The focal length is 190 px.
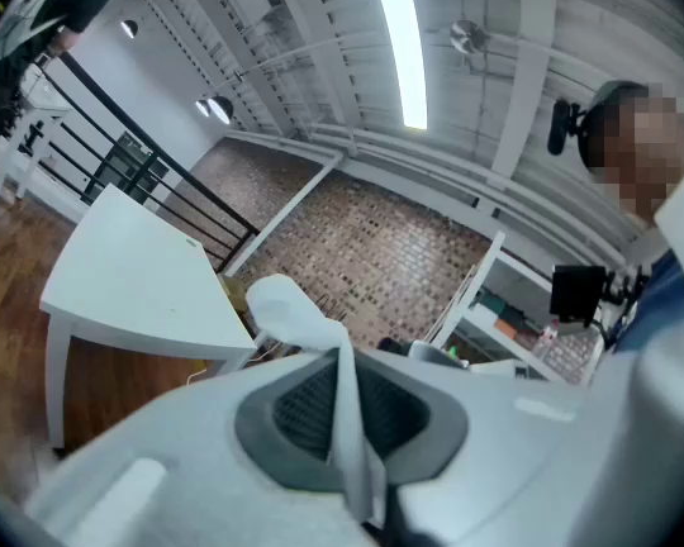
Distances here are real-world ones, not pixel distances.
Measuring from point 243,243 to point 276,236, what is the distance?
1.400 feet

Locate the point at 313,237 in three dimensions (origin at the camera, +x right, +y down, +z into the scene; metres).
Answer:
(-0.320, -0.406, 2.098)

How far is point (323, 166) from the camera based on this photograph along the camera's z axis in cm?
248.5

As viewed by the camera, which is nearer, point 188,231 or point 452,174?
point 452,174

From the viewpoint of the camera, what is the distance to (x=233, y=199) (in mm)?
2839

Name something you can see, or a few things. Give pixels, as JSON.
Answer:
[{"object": "tissue", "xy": [340, 377]}]

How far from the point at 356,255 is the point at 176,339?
1.656 metres

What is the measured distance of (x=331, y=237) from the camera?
6.659ft

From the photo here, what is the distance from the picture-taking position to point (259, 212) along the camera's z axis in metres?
2.525

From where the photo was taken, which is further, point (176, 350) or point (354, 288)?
point (354, 288)

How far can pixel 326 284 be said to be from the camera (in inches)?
73.74

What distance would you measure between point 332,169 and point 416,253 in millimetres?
1646

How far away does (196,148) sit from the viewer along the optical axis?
381.0 centimetres

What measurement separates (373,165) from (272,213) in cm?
148.9

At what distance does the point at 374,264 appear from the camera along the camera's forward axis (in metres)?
1.801

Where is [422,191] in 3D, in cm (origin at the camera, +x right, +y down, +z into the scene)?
(88.0, -87.1, 187.1)

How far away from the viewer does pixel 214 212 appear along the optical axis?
9.420ft

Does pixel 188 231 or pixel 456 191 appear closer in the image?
pixel 456 191
